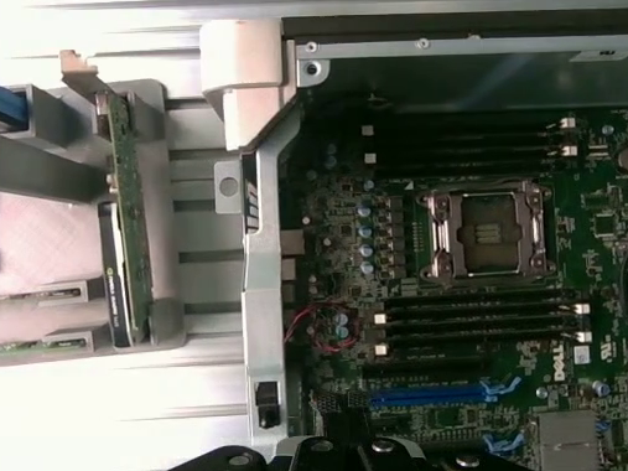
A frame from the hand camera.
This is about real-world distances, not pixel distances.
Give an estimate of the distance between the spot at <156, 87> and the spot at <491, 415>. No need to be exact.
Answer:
My estimate is 36 centimeters.
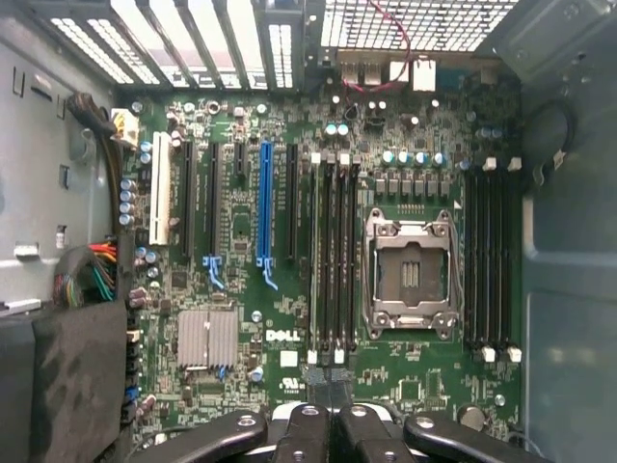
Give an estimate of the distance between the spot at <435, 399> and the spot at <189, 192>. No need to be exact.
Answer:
My estimate is 26 centimeters.
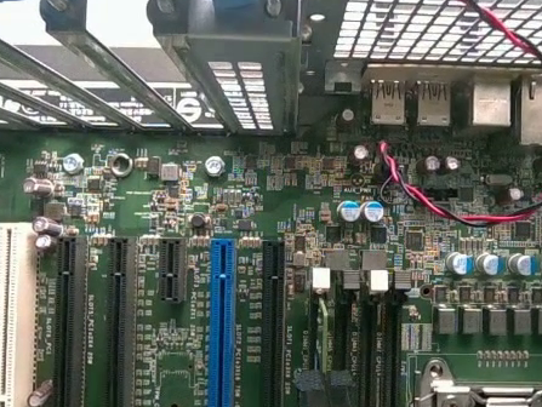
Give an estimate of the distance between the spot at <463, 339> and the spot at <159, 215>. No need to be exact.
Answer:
My estimate is 14 centimeters.
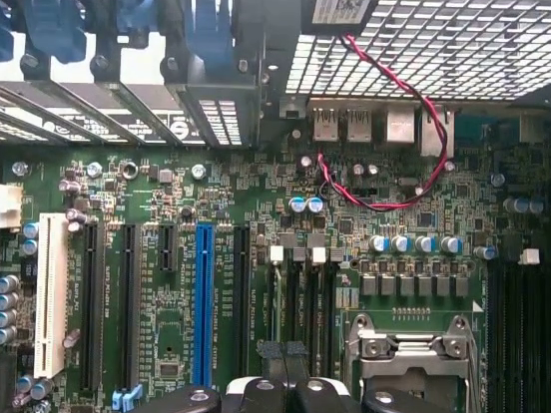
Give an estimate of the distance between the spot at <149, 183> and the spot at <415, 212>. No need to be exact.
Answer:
My estimate is 15 centimeters.
